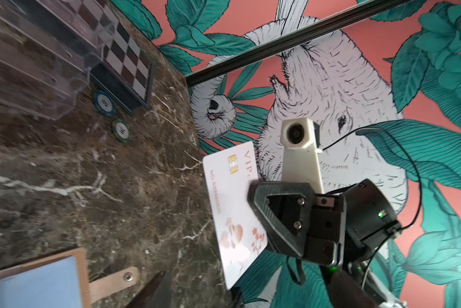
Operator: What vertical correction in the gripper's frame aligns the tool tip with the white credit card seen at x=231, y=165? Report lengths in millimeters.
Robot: Move 22 mm up.
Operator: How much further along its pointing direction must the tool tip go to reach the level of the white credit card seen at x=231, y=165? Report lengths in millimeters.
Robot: Looks like 65 mm.
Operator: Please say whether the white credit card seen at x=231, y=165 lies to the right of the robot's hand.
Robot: No.
